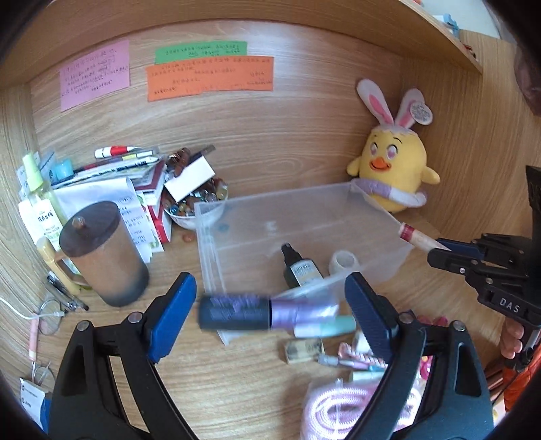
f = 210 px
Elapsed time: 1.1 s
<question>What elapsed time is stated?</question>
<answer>1.1 s</answer>
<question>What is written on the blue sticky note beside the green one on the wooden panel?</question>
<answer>The notes beside the green one are pink and orange rather than blue.</answer>
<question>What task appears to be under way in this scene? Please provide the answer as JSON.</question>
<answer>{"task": "placing small items into a clear container"}</answer>
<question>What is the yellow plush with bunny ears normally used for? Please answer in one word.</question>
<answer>Decoration</answer>
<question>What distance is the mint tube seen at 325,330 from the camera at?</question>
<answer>19.6 centimetres</answer>
